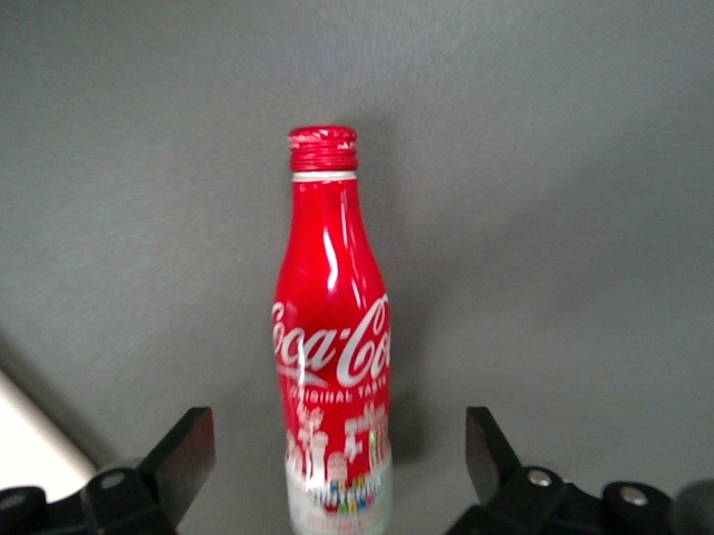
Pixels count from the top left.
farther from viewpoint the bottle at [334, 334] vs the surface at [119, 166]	The surface at [119, 166]
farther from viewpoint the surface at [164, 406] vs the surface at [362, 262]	The surface at [164, 406]
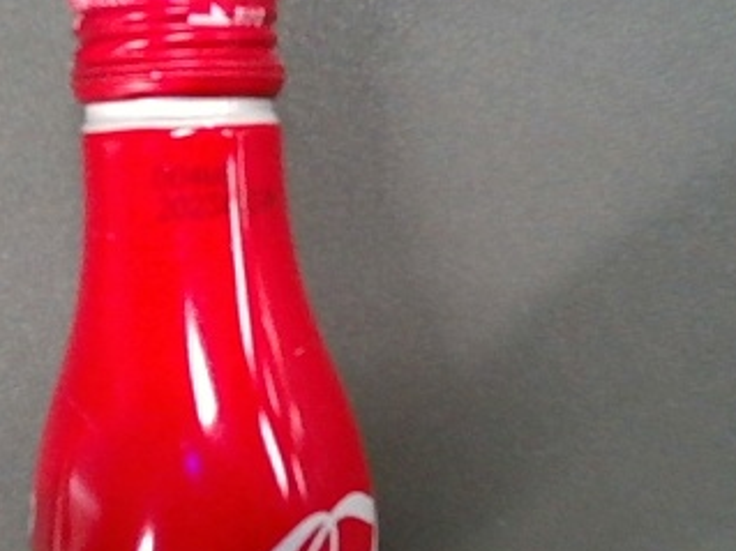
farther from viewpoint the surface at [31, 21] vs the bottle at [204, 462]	The surface at [31, 21]
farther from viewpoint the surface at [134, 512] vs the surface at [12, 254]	The surface at [12, 254]
